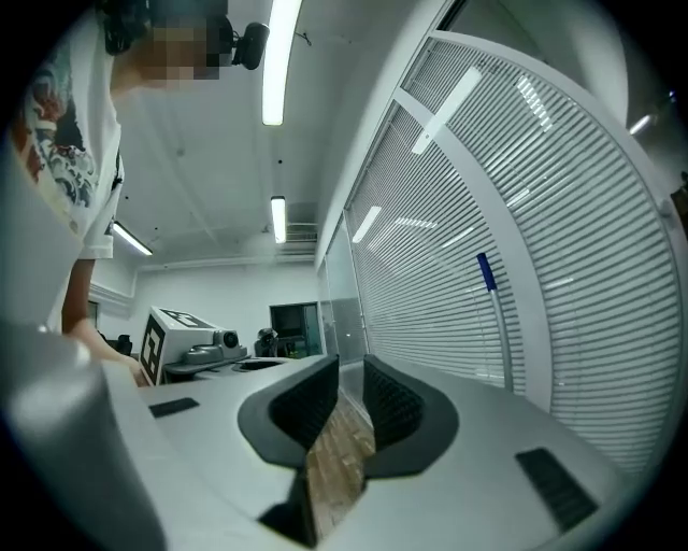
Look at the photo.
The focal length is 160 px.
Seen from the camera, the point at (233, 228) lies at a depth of 3.5 metres.
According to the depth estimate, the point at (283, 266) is 4.3 metres from the camera.
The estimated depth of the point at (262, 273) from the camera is 4.0 metres.
